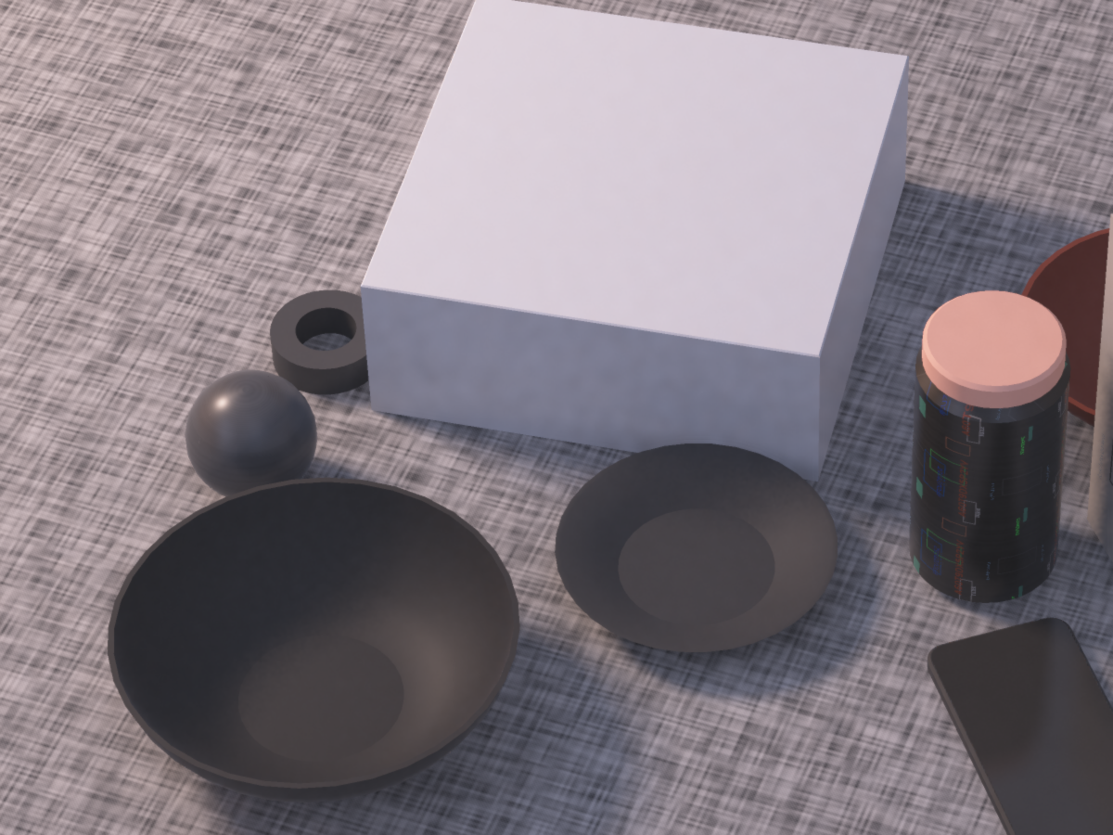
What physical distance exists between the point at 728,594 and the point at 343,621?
19.1 centimetres

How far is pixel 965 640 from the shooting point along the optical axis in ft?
7.15

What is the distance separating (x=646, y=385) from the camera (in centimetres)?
224.9

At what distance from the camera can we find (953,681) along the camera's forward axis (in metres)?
2.16

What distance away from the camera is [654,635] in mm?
2180

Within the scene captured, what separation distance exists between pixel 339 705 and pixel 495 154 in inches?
12.58

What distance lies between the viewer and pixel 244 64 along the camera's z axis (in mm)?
2506

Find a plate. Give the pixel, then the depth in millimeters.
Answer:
[696, 547], 2235 millimeters

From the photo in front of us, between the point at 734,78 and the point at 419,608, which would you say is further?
the point at 734,78

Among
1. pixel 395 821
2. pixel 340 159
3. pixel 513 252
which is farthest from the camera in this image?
pixel 340 159

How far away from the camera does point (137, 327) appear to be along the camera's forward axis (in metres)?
2.36

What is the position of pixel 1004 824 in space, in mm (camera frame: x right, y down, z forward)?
(211, 191, 2104)

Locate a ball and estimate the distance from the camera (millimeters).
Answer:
(249, 432), 2225 millimeters

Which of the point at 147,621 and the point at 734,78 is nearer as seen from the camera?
the point at 147,621

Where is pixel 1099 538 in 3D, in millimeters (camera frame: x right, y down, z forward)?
(271, 60, 2233)

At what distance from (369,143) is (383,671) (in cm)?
38.7

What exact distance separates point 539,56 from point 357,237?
0.465 ft

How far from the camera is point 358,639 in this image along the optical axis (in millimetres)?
2199

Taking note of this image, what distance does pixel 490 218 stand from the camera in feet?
7.48
